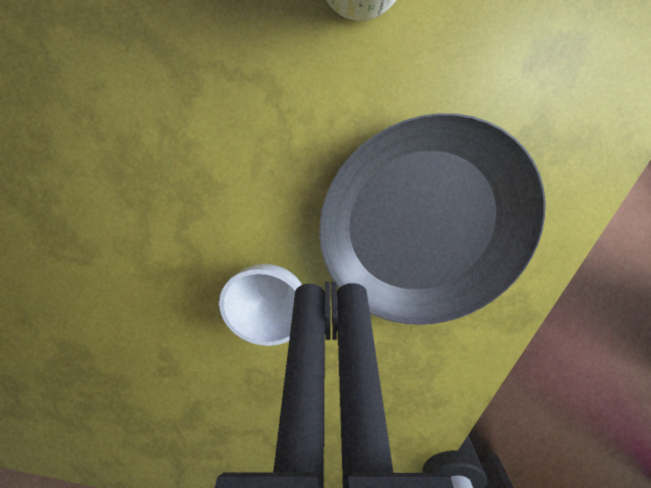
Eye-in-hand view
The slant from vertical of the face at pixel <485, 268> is 53 deg.
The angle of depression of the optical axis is 69 deg.
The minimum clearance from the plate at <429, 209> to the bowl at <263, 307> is 3 cm.
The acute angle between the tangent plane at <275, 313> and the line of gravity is 43 deg.
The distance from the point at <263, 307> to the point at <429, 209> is 22 cm.
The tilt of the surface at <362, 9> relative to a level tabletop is 90 deg.
